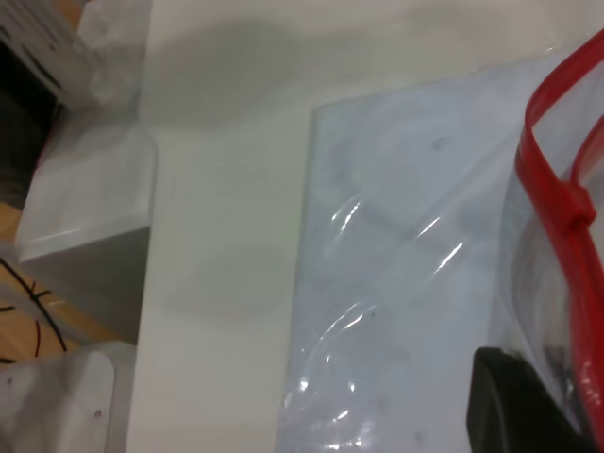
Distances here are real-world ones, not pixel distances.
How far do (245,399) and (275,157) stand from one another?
6.40 inches

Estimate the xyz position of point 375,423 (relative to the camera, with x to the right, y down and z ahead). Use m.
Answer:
(0.036, 0.088, 0.263)

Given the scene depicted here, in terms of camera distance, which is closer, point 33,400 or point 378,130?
point 378,130

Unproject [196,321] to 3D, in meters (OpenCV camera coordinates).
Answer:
(-0.058, 0.052, 0.334)

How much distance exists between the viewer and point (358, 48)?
40.9 cm

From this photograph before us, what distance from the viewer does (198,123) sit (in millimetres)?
435

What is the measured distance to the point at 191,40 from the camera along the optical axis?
0.506m

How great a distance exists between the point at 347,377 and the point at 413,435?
4.1 cm

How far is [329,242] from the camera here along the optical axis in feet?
1.077

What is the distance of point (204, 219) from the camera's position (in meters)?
0.378

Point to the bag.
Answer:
(406,265)

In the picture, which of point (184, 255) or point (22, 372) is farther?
point (22, 372)

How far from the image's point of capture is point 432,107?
0.354m

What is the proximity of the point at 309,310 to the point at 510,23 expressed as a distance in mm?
225

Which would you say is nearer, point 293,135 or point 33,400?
point 293,135

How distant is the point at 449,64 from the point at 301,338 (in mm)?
199

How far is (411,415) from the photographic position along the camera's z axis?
0.259m

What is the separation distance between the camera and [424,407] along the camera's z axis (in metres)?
0.259
